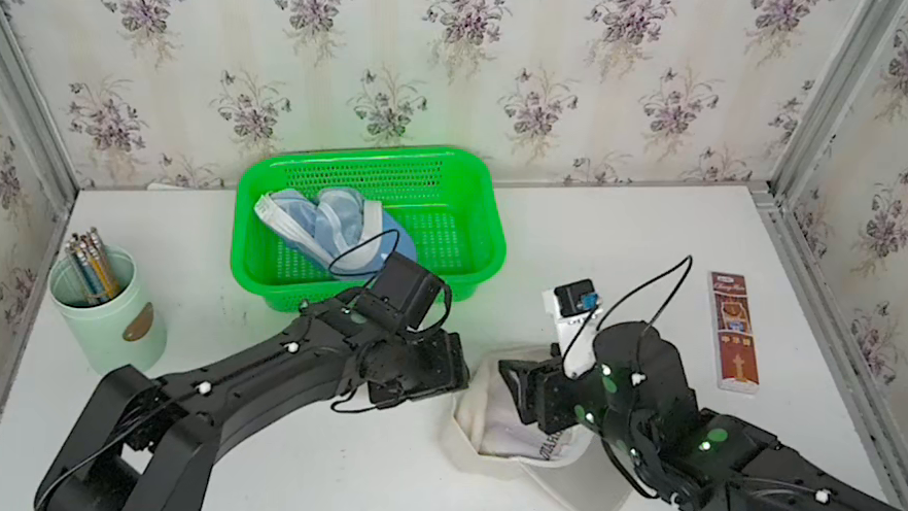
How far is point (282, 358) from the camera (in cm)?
59.1
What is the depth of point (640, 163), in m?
1.245
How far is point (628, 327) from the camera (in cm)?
65.4
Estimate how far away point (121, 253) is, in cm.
94.9
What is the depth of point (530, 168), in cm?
124.3
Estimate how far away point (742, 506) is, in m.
0.556
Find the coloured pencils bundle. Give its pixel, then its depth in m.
(95, 271), 0.922 m
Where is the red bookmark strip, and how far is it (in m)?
(735, 349), 1.022 m
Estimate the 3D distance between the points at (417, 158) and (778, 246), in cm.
57.8
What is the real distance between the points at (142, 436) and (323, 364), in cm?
15.0
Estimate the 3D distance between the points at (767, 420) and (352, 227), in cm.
61.6
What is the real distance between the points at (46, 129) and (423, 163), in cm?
57.6
